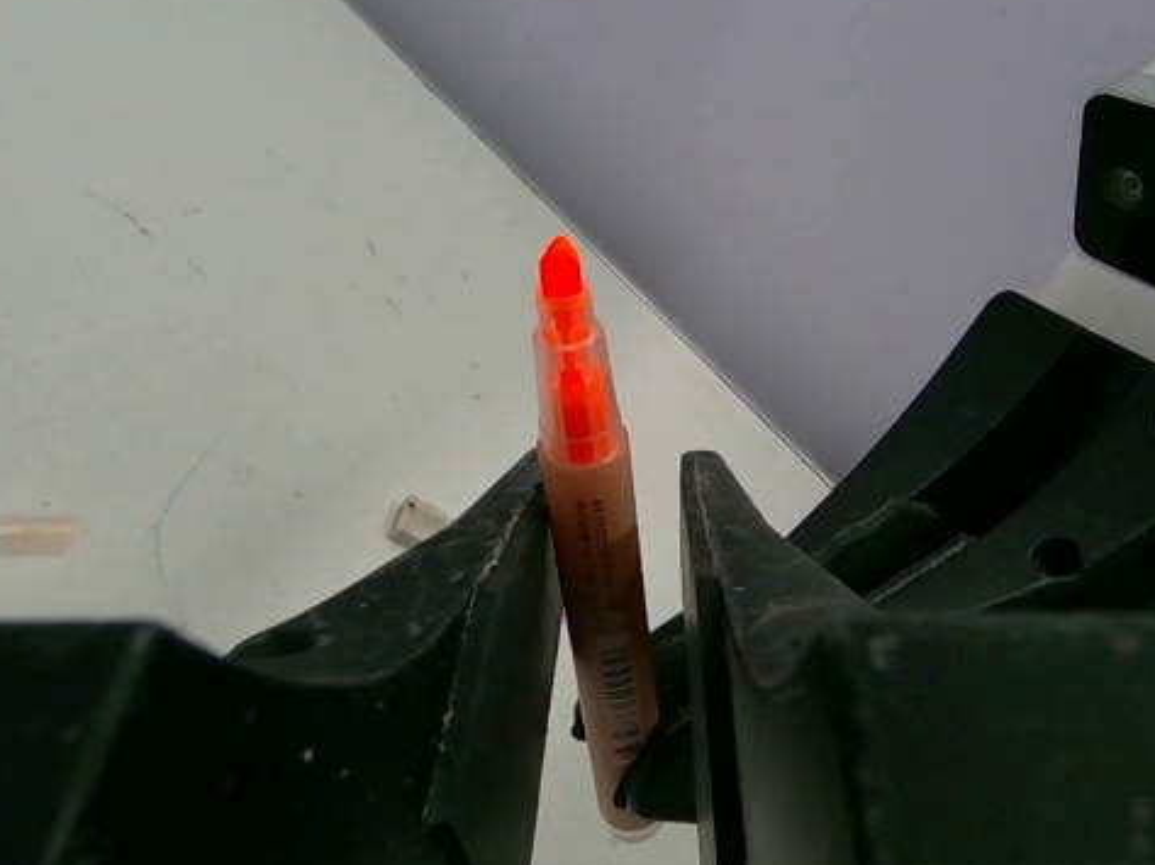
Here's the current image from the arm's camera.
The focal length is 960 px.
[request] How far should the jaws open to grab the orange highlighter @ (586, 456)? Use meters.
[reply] 0.010 meters.
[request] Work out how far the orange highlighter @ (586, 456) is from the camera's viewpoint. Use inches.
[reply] 4.4 inches.
